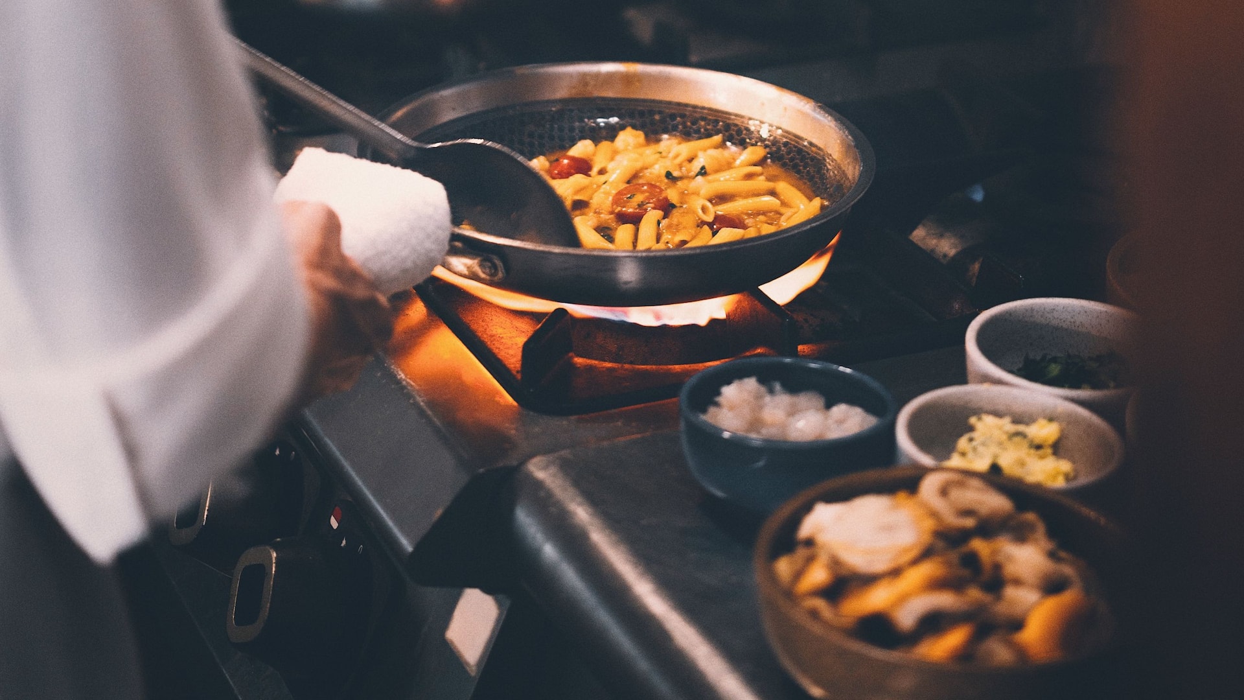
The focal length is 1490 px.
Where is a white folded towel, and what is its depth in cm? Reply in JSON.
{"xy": [376, 213], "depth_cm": 64.8}
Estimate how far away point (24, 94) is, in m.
0.499
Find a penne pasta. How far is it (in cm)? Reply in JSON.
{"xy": [673, 192], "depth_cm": 91.6}
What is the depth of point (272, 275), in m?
0.534
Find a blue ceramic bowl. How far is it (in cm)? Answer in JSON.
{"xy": [781, 457], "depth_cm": 63.0}
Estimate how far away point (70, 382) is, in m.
0.516
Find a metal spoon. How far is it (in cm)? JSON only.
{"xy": [451, 163], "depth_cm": 82.6}
